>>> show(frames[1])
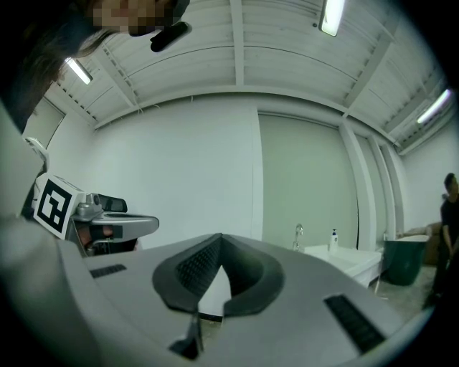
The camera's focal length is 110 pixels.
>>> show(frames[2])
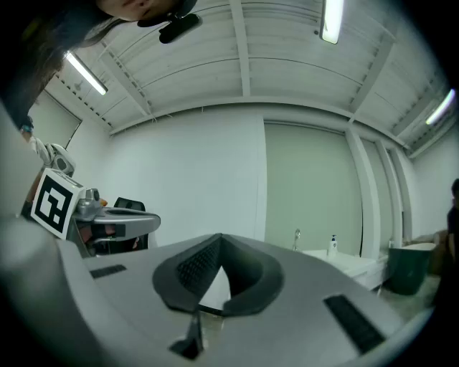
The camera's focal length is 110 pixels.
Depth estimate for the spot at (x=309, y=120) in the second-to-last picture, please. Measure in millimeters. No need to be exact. About 1290 mm.
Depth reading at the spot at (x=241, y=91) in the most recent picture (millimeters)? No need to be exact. Looks like 1267 mm.
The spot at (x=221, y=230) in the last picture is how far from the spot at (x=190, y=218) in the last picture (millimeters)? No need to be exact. That's roughly 345 mm.
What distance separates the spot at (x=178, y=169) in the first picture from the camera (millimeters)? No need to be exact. Approximately 1037 mm.
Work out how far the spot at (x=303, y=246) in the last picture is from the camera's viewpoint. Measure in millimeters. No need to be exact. Estimated at 921 mm.
